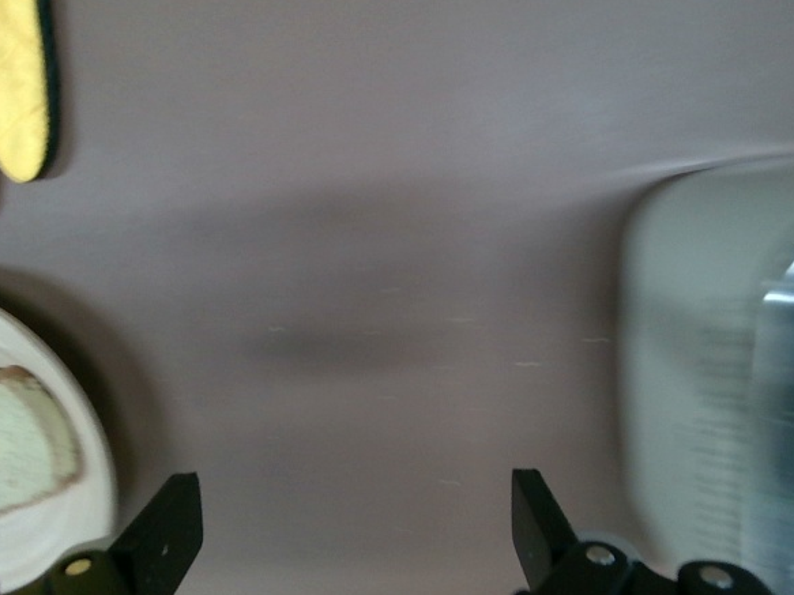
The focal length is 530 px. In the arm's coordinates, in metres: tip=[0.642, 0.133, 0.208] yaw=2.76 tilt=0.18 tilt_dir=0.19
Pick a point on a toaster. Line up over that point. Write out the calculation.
Toaster: at (722, 368)
Going straight down, the gripper lands at: (419, 308)
Offset right in the image ≈ 0.134 m
Offset up in the image ≈ 0.017 m (as if seen from straight overhead; perspective puts the point's pixel below the landing spot)
Image right, in the arm's axes = (cos(yaw), sin(yaw)) = (cos(2.76), sin(2.76)) = (-0.928, 0.372)
Image up, in the arm's axes = (-sin(yaw), cos(yaw)) = (-0.372, -0.928)
Move = offset right × image right + offset up × image up = 0.134 × (-0.928, 0.372) + 0.017 × (-0.372, -0.928) = (-0.131, 0.034) m
Goal = tip + move = (0.642, 0.133) + (-0.131, 0.034) = (0.511, 0.167) m
Length of the move = √((-0.131)² + 0.034²) = 0.135 m
Already lined up (within 0.02 m)? 0.135 ≥ 0.02, so no
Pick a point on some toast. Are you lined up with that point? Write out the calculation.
Toast: at (8, 443)
Going straight down, the gripper lands at: (419, 308)
Offset right in the image ≈ -0.319 m
Offset up in the image ≈ -0.110 m
Image right, in the arm's axes = (cos(yaw), sin(yaw)) = (cos(2.76), sin(2.76)) = (-0.928, 0.372)
Image up, in the arm's axes = (-sin(yaw), cos(yaw)) = (-0.372, -0.928)
Move = offset right × image right + offset up × image up = -0.319 × (-0.928, 0.372) + (-0.110) × (-0.372, -0.928) = (0.337, -0.017) m
Goal = tip + move = (0.642, 0.133) + (0.337, -0.017) = (0.979, 0.116) m
Length of the move = √(0.337² + (-0.017)²) = 0.337 m
Lined up (within 0.02 m)? 0.337 ≥ 0.02, so no
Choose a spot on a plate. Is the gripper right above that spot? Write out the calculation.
Plate: at (48, 530)
Going straight down, the gripper lands at: (419, 308)
Offset right in the image ≈ -0.301 m
Offset up in the image ≈ -0.189 m
Image right, in the arm's axes = (cos(yaw), sin(yaw)) = (cos(2.76), sin(2.76)) = (-0.928, 0.372)
Image up, in the arm's axes = (-sin(yaw), cos(yaw)) = (-0.372, -0.928)
Move = offset right × image right + offset up × image up = -0.301 × (-0.928, 0.372) + (-0.189) × (-0.372, -0.928) = (0.350, 0.063) m
Goal = tip + move = (0.642, 0.133) + (0.350, 0.063) = (0.992, 0.196) m
Length of the move = √(0.350² + 0.063²) = 0.356 m
Lined up (within 0.02 m)? 0.356 ≥ 0.02, so no
